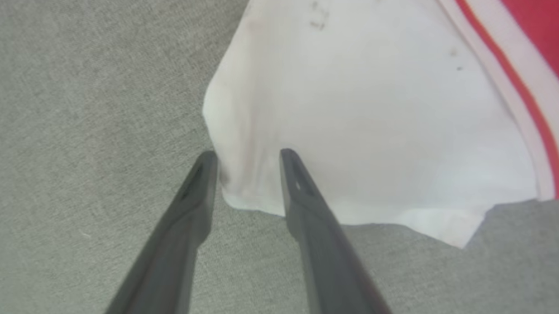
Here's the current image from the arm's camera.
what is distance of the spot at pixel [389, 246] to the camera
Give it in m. 0.126
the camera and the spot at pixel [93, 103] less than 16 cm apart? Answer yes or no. Yes.
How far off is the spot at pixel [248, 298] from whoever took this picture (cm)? 14.5
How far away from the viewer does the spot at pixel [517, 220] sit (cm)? 11.7
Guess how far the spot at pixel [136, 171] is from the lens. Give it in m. 0.132
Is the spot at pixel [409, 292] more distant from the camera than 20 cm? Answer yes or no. No.
